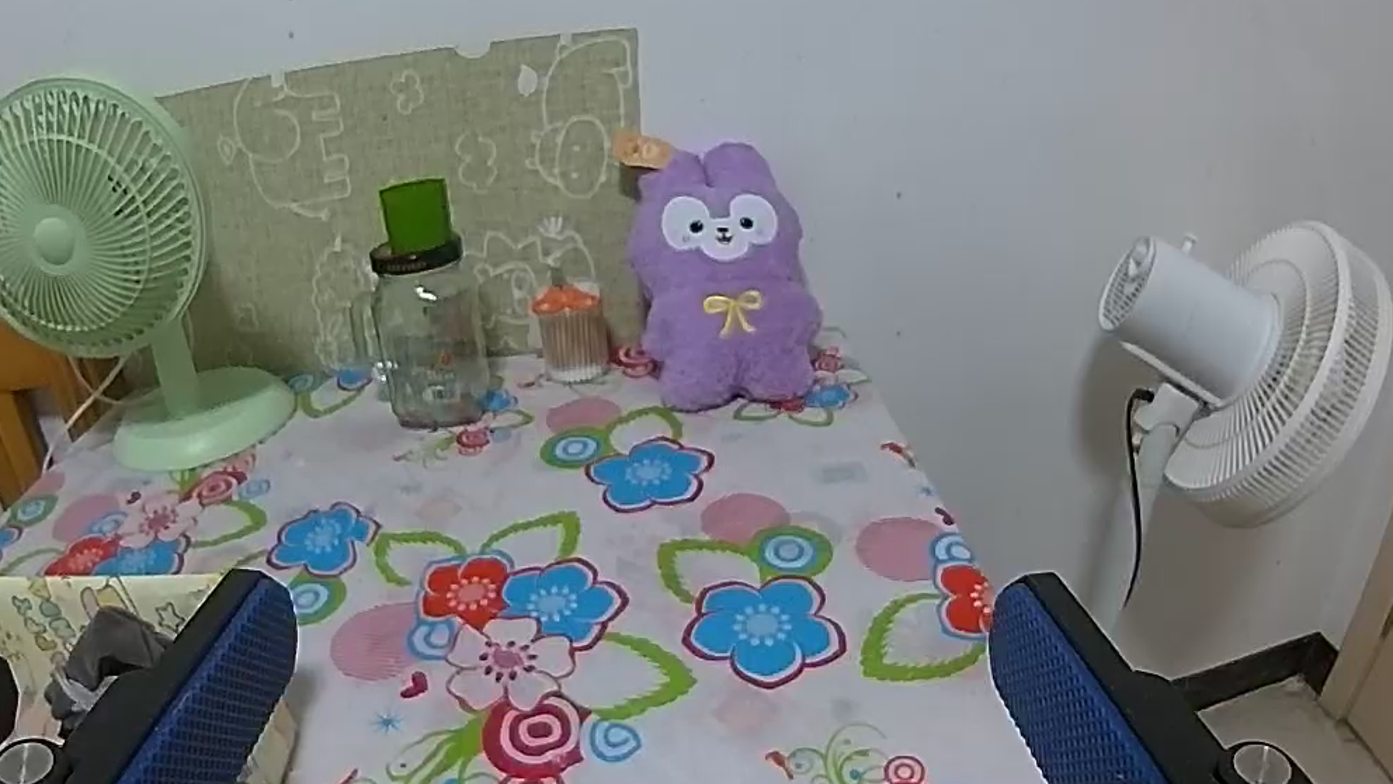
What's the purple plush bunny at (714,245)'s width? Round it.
About 12 cm across.
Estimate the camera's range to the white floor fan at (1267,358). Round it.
The depth is 60 cm.
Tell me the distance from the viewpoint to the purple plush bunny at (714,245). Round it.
Around 66 cm.
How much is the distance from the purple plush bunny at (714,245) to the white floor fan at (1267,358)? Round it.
About 49 cm, straight-line.
